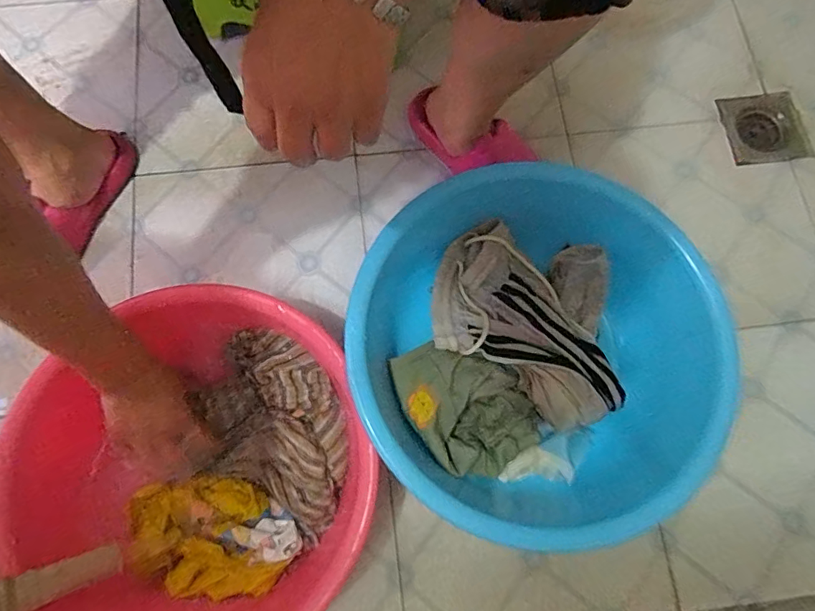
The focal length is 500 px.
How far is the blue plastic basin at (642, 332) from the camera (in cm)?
54.9
